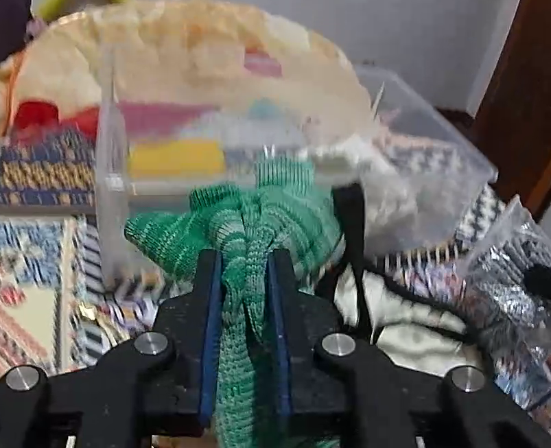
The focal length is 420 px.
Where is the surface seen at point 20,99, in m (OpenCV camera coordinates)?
(-0.400, -0.184, 0.554)

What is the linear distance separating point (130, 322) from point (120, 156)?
9.0 cm

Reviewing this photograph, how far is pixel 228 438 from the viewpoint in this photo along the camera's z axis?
3.95 inches

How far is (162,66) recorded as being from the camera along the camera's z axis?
298 millimetres

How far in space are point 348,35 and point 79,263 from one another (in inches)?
71.57

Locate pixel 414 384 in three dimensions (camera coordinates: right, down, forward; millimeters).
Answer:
(27, 32, 75)

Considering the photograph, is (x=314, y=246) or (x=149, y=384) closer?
(x=149, y=384)

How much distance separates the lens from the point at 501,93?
208.3cm

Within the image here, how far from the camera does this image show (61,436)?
0.215 ft

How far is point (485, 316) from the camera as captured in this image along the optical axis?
24.8 centimetres

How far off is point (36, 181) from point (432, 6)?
2.07 meters

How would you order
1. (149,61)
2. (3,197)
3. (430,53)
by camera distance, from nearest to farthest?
1. (3,197)
2. (149,61)
3. (430,53)

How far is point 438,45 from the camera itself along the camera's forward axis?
1962 millimetres

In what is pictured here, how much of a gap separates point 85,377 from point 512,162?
242.6 centimetres

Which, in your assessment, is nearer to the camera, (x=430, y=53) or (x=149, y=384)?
(x=149, y=384)

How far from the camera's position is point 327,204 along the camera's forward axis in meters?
0.15

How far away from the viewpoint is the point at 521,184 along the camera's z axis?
201.4 cm

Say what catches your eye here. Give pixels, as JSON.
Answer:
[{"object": "peach quilt", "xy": [205, 50]}]
